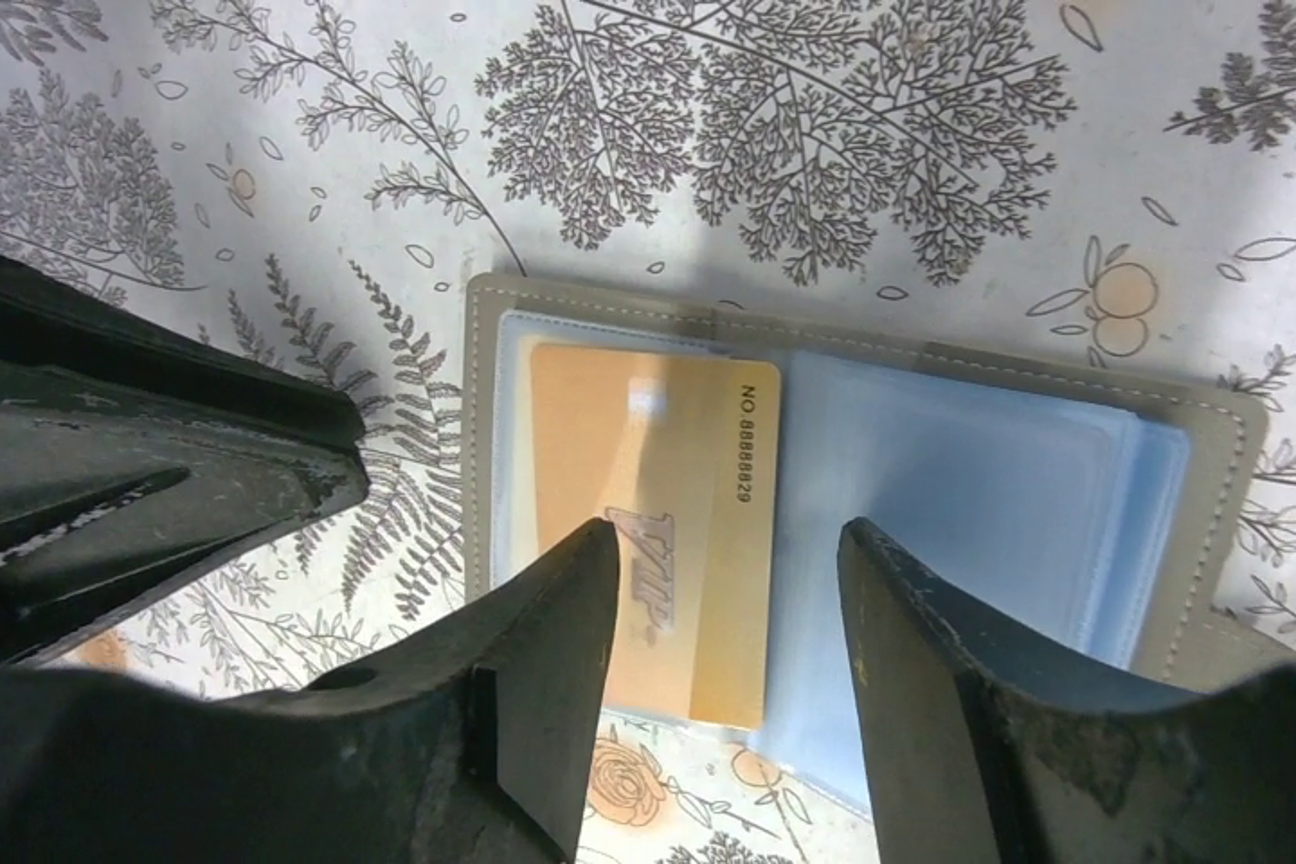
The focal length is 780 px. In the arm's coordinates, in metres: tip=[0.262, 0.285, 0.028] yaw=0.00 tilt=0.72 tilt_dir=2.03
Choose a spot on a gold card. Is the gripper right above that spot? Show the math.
Gold card: at (657, 423)
Where the gripper would land: (752, 513)
Offset right in the picture ≈ -0.020 m
Offset up in the picture ≈ 0.018 m
Picture right, in the arm's axes = (cos(yaw), sin(yaw)) = (cos(0.00), sin(0.00)) = (1.000, 0.000)
Picture up, in the arm's axes = (-sin(yaw), cos(yaw)) = (0.000, 1.000)
Move = offset right · picture right + offset up · picture up = -0.020 · (1.000, 0.000) + 0.018 · (0.000, 1.000) = (-0.020, 0.018) m
New position = tip + move = (0.262, 0.285) + (-0.020, 0.018) = (0.242, 0.303) m
Distance to move = √((-0.020)² + 0.018²) = 0.027 m
Lined up (within 0.02 m)? 0.027 ≥ 0.02, so no
